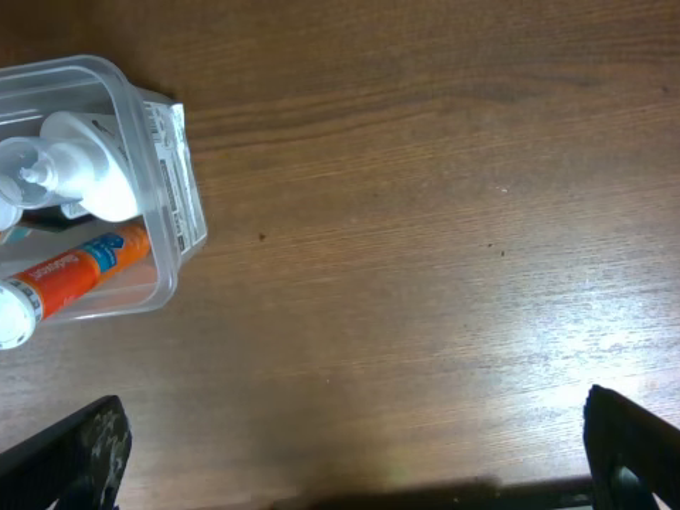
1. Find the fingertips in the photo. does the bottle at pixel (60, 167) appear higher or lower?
higher
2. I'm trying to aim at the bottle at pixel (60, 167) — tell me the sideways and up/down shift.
12.3 cm left, 2.2 cm up
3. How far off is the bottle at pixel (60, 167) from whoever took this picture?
20.1 cm
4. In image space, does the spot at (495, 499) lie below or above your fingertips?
below
